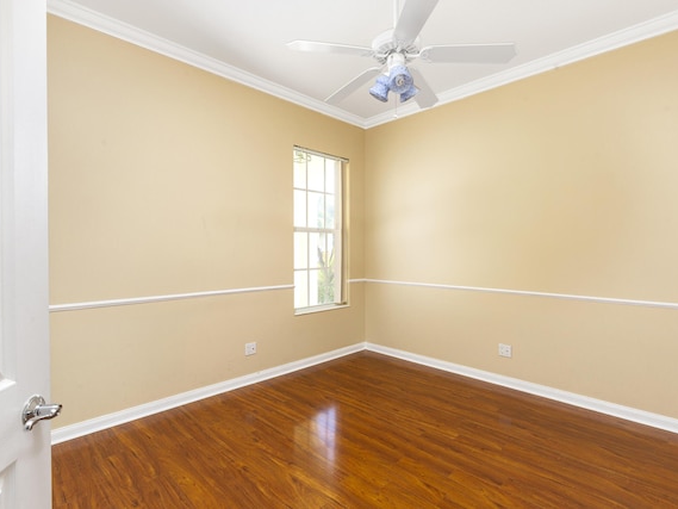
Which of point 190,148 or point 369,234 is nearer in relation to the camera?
point 190,148

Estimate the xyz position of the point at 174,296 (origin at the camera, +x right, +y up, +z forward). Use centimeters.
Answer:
(-130, -33, 282)

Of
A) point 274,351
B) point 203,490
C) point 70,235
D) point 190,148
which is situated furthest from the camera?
point 274,351

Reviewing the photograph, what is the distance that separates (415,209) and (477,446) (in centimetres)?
239

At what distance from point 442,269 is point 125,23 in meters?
3.34

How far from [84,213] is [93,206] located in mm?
76

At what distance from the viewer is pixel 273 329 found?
3.48 m

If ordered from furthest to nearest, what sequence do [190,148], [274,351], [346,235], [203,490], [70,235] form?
1. [346,235]
2. [274,351]
3. [190,148]
4. [70,235]
5. [203,490]

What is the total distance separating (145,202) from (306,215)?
5.43 ft

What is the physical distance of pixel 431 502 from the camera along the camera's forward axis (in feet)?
5.72

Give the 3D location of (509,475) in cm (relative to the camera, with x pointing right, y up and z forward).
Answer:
(96, -124, 195)

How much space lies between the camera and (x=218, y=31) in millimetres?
2592

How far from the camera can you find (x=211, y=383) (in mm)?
3028

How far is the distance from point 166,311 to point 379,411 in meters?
1.84

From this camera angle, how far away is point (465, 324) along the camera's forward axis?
3.45 meters

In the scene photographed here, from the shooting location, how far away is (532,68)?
2963mm

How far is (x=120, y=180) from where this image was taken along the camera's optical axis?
101 inches

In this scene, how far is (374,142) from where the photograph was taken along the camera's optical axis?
429 centimetres

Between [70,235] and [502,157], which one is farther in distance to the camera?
[502,157]

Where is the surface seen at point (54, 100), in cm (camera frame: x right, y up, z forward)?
(-181, 98, 229)

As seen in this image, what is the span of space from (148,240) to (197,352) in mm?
989

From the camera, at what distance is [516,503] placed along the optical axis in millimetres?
1725

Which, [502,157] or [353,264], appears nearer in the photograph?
[502,157]
